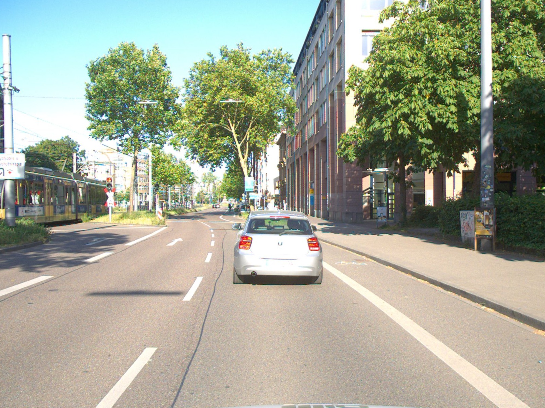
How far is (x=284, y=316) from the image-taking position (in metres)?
7.87

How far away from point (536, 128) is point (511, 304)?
13.0 meters

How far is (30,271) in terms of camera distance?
41.8ft

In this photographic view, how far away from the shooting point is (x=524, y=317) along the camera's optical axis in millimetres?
7551

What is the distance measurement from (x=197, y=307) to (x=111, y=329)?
5.81 feet

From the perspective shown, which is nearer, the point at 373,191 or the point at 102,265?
the point at 102,265

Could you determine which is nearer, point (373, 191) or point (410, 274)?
point (410, 274)

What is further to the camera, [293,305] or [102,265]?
[102,265]

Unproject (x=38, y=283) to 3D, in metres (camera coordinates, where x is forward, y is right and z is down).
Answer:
(10.85, -4.52, 1.47)

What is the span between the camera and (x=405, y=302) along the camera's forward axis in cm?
888

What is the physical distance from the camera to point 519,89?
19.4m

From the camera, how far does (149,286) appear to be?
34.4 ft

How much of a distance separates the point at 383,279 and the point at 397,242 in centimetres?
899

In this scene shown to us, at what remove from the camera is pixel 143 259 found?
15659 millimetres

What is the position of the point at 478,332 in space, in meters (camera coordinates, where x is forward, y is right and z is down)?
(6.83, 2.59, 1.54)

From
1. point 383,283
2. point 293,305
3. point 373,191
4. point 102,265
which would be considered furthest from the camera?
point 373,191

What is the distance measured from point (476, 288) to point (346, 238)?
14.2 metres

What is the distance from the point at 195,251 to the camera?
18333 mm

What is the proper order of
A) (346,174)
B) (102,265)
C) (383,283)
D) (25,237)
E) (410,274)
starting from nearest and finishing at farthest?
(383,283), (410,274), (102,265), (25,237), (346,174)

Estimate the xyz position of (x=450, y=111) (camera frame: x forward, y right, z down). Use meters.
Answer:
(18.51, 6.07, -3.01)

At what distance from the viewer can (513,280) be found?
1033 cm

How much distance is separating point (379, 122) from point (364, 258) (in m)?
5.43

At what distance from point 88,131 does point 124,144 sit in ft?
11.5
